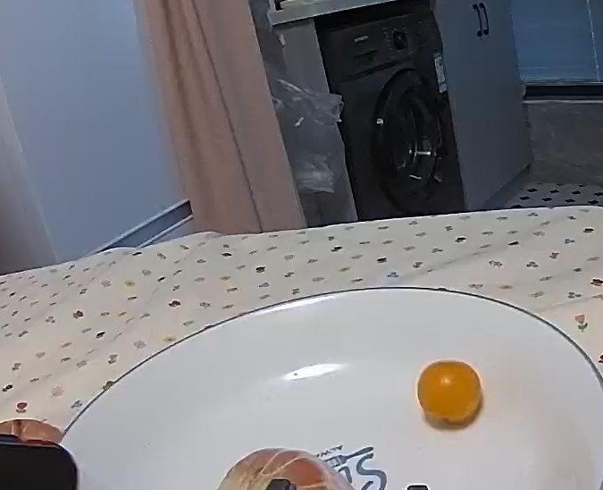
Question: Depth estimate for the spot at <288, 14>, please.
Options: 0.93 metres | 2.58 metres | 1.55 metres | 4.30 metres
Answer: 1.55 metres

Question: Quick one: depth of the spot at <61, 404>?
Options: 0.52 metres | 0.78 metres | 0.35 metres
Answer: 0.35 metres

Question: I'd like the distance from the camera to the spot at <540, 279>.
Options: 1.02 metres | 0.72 metres | 0.36 metres | 0.51 metres
Answer: 0.36 metres

Question: Tell me how far into the scene the spot at <264, 45> sits, measured from the camera.
Options: 2.07 metres | 1.40 metres
Answer: 1.40 metres

Question: Can you measure the spot at <284, 185> to the spot at <540, 279>?
Options: 1.53 metres | 1.07 metres
Answer: 1.07 metres

Question: Tell me how far into the scene the spot at <284, 185> sits, measured from the camera.
Options: 2.96 metres | 6.22 metres | 1.41 metres
Answer: 1.41 metres

Question: Work out how far the spot at <155, 59> is from the camera's viewpoint.
Options: 1.92 metres | 3.00 metres | 1.23 metres | 0.78 metres
Answer: 1.23 metres

